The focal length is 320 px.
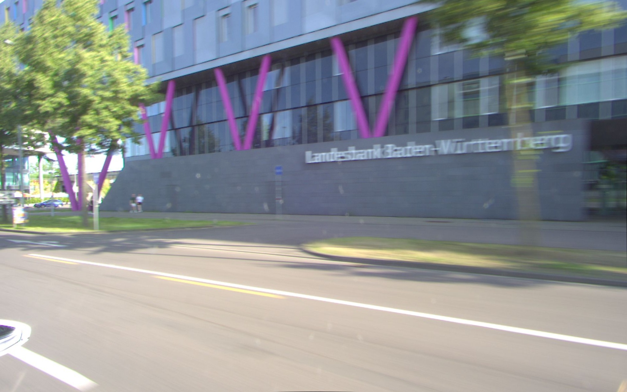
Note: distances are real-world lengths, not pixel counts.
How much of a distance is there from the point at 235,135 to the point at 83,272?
67.0 ft

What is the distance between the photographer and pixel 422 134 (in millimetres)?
19116

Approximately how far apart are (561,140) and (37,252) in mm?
22267

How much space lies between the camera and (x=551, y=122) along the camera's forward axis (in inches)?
636

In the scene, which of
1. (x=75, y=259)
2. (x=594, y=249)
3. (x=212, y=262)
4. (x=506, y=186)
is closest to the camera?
(x=212, y=262)

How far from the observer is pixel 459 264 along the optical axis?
23.5ft

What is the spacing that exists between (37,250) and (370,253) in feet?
36.1

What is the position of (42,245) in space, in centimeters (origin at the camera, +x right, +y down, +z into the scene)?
(-994, 152, 1173)

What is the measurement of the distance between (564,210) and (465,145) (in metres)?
5.69

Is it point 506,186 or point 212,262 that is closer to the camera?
point 212,262

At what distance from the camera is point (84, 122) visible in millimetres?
16343

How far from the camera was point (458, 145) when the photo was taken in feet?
59.7

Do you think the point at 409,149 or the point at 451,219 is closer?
the point at 451,219

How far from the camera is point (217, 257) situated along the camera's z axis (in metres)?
8.66

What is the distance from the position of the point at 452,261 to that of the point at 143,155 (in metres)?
36.7

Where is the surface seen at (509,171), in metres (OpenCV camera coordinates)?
(10.40, -1.55, 17.08)

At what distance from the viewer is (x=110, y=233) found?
15.3 meters

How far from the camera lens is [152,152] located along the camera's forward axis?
102ft

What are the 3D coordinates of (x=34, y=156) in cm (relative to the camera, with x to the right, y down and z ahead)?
(-2062, -319, 2362)

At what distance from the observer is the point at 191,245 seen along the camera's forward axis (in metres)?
10.9

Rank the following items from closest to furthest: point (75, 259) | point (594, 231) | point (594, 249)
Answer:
1. point (75, 259)
2. point (594, 249)
3. point (594, 231)

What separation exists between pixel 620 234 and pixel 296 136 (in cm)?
1927

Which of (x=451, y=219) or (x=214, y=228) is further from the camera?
(x=451, y=219)
